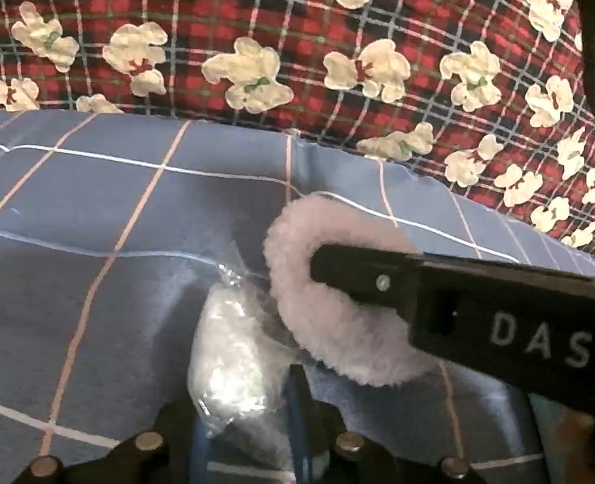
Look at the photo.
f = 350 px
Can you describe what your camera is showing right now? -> A gripper is around a shiny, crumpled clear plastic bundle, next to a fluffy pale ring and a black bar with white lettering, on blue checked fabric with a red and dark plaid patterned fabric behind it.
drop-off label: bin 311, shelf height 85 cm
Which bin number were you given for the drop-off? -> Bin 311
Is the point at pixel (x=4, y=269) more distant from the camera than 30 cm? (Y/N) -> N
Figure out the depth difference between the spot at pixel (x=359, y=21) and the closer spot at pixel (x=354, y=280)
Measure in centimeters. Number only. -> 11.9
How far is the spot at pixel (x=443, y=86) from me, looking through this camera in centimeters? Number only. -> 27.5
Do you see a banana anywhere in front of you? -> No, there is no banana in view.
